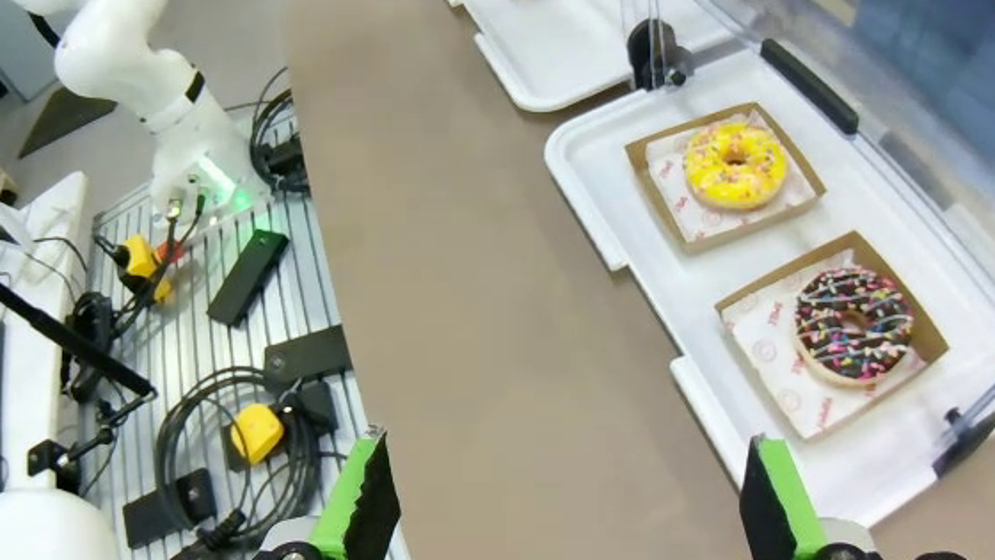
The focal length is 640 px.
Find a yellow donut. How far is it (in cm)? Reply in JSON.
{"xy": [734, 160], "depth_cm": 55.6}
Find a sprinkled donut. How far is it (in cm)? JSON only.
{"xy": [851, 312], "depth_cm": 43.7}
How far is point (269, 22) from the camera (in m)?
2.612
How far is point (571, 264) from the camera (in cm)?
56.7
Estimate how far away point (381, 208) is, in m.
0.657
